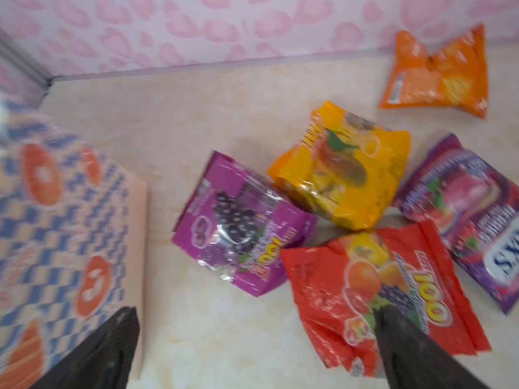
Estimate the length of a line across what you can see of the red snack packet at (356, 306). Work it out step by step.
Physical span ≈ 17.7 cm
Edge pixels: (301, 320), (459, 283)
Apparent span = √((459 - 301)² + (320 - 283)²) = 162 px
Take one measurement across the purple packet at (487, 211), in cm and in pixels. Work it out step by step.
Physical span ≈ 11.3 cm
Edge pixels: (450, 252), (513, 183)
Apparent span = √((513 - 450)² + (252 - 183)²) = 93 px
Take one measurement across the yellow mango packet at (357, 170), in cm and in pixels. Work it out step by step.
Physical span ≈ 12.8 cm
Edge pixels: (300, 142), (396, 190)
Apparent span = √((396 - 300)² + (190 - 142)²) = 107 px
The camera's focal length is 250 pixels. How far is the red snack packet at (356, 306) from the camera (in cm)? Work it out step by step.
Depth = focal length · physical span / apparent span = 250 · 17.7 / 162 = 27.3 cm
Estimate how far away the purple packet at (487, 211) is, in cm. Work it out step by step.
Depth = focal length · physical span / apparent span = 250 · 11.3 / 93 = 30.4 cm
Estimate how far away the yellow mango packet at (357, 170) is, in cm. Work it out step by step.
Depth = focal length · physical span / apparent span = 250 · 12.8 / 107 = 29.9 cm
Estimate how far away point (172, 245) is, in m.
0.39
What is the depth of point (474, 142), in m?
0.35
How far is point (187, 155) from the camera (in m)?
0.46
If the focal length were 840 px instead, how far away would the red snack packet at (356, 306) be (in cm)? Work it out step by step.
Depth = focal length · physical span / apparent span = 840 · 17.7 / 162 = 91.8 cm
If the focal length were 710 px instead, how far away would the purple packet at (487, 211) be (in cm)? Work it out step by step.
Depth = focal length · physical span / apparent span = 710 · 11.3 / 93 = 86.3 cm
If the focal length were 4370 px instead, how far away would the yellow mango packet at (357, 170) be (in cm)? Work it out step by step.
Depth = focal length · physical span / apparent span = 4370 · 12.8 / 107 = 522.8 cm
